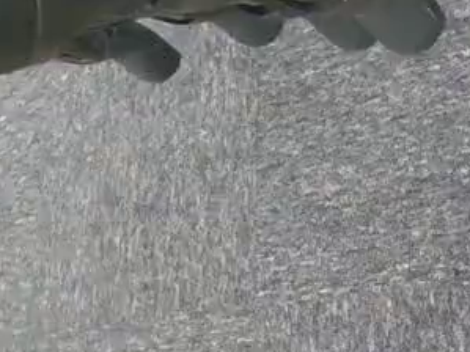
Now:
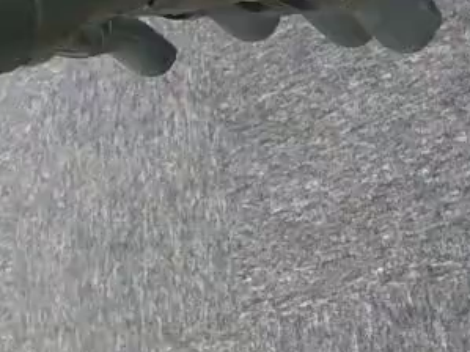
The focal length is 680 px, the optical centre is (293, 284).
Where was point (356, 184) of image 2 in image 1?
[390, 175]
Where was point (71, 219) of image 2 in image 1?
[99, 174]
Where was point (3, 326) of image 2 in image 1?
[22, 273]
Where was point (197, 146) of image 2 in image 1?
[232, 116]
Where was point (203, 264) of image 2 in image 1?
[227, 237]
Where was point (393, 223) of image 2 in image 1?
[425, 220]
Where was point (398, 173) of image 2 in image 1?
[435, 169]
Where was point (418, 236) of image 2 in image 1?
[449, 237]
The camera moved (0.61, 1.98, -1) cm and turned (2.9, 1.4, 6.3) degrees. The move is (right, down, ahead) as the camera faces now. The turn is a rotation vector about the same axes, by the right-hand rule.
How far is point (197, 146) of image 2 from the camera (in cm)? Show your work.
Same point in image 1: (232, 116)
Lens distortion: small
Corrected for the turn = (232, 116) rotated by (-2.9, -1.4, -6.3) degrees = (200, 160)
Parallax in y = 160 - 146 = 14 px
Pixels from centre = 160 - 284 = -124 px
Depth = (focal length * move down - pixels from centre * move ahead) / parallax = (680 * 1.98 - (-124) * (-1)) / 14 = (1346.4 - 124) / 14 = 1222.4 / 14 = 87.3 cm
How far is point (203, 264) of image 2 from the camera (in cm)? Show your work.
Same point in image 1: (227, 237)
Lens distortion: small
Corrected for the turn = (227, 237) rotated by (-2.9, -1.4, -6.3) degrees = (207, 280)
Parallax in y = 280 - 264 = 16 px
Pixels from centre = 280 - 284 = -4 px
Depth = (focal length * move down - pixels from centre * move ahead) / parallax = (680 * 1.98 - (-4) * (-1)) / 16 = (1346.4 - 4) / 16 = 1342.4 / 16 = 83.9 cm
